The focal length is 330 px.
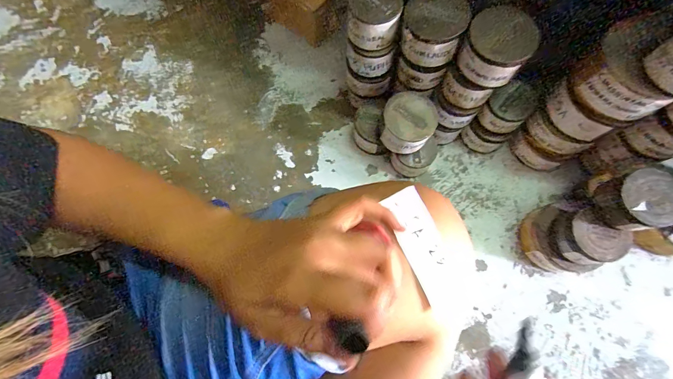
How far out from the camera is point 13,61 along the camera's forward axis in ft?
2.07

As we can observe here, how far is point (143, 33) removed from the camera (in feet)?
2.10

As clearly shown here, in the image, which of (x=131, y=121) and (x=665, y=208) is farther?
(x=131, y=121)

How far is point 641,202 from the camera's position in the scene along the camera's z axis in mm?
364

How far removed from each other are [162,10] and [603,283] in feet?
2.94

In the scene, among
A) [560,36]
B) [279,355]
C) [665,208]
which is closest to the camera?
[279,355]

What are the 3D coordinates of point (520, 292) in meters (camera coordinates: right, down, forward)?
(0.270, 0.150, 0.487)

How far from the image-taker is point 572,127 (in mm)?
422

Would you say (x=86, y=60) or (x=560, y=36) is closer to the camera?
(x=560, y=36)

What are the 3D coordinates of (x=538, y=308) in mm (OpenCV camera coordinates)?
(293, 173, 481)

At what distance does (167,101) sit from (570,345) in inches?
29.60

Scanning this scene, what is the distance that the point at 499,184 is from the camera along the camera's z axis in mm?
533

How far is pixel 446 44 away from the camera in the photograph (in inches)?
15.11

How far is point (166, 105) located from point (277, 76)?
0.672 ft

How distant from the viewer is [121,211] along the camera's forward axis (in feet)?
0.91

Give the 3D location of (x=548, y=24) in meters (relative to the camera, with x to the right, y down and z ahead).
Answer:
(0.256, -0.199, 0.402)

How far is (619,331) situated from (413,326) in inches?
15.80

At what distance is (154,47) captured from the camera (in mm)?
629

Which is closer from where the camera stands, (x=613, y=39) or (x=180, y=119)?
(x=613, y=39)

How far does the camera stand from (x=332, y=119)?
57.3 cm

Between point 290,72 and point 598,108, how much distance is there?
0.46 m

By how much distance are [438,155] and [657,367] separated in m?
0.42

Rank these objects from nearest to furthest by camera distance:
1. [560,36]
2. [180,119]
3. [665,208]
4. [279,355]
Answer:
[279,355] → [665,208] → [560,36] → [180,119]
